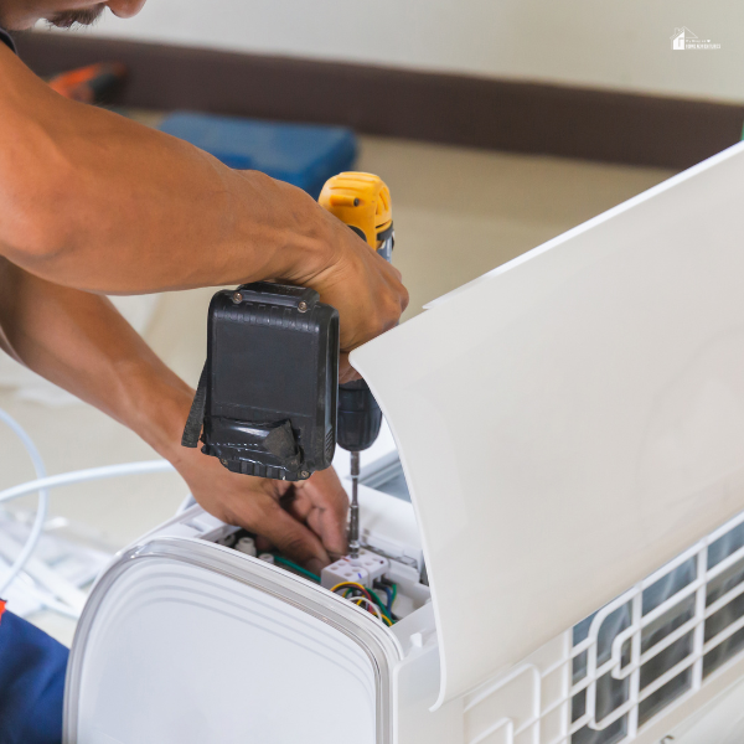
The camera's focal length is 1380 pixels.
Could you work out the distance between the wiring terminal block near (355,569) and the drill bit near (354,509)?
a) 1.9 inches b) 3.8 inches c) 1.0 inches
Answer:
a
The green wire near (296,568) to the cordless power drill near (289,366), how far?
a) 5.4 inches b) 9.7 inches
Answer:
b
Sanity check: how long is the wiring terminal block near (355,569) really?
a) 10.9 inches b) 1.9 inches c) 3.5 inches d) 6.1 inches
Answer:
b
